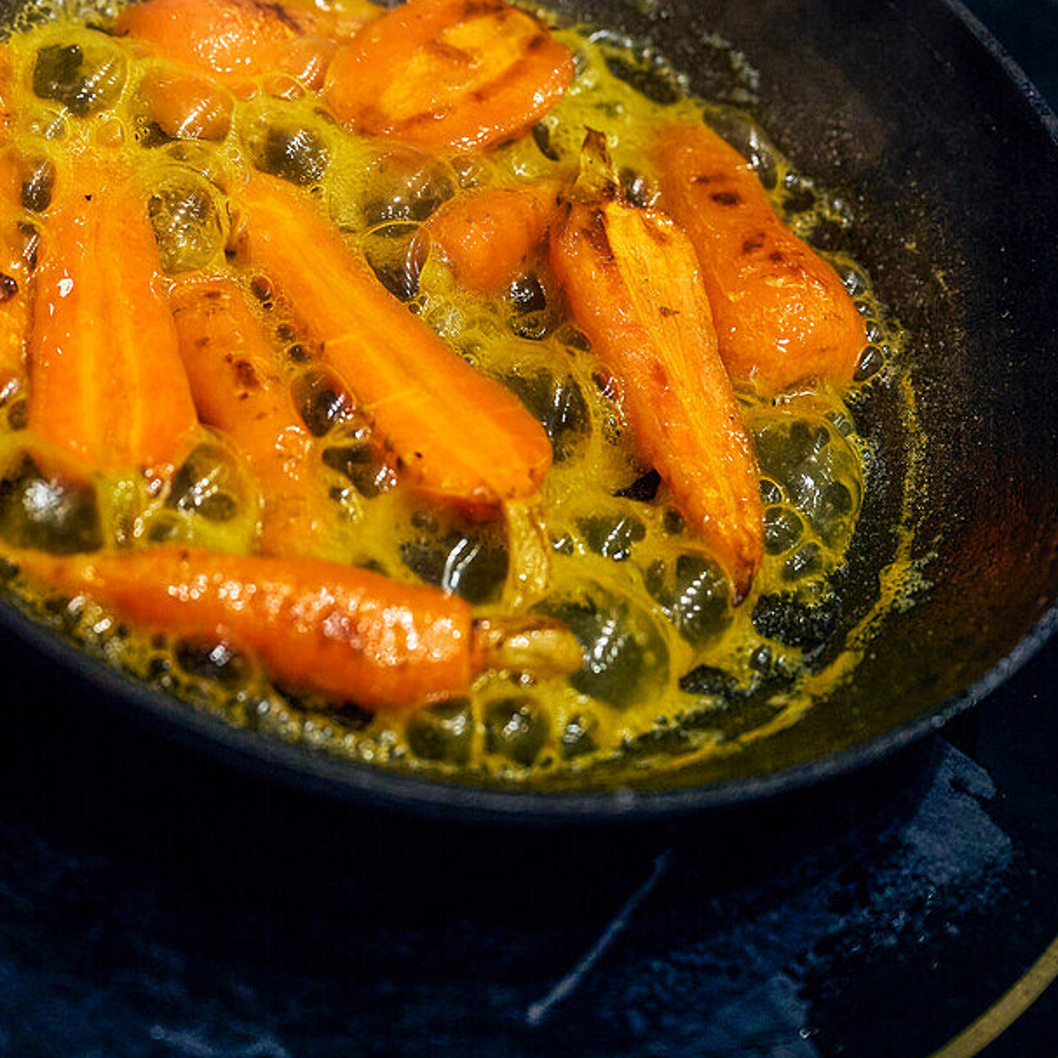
Operator: the depth at the roasted carrot located at [286, 616]? [centimetres] Digits only.
Robot: 44.0
Operator: Tell me the distance from the camera to the point at [663, 741]. [centimetres] Digits only.
Robot: 45.9
Operator: For this image, determine the depth of the point at [671, 504]. [centimetres] Digits only.
Robot: 48.8
Operator: How far is the roasted carrot located at [286, 616] away from the point at [717, 868]? [centimetres] Digits only.
Robot: 9.6
Operator: What's the length of the vector from the point at [663, 741] to the point at [182, 344]? [centimetres] Digits only.
Robot: 11.8
Operator: Tell me the distance from the viewpoint to the point at [182, 344]. [centimetres] Digits only.
Robot: 48.9
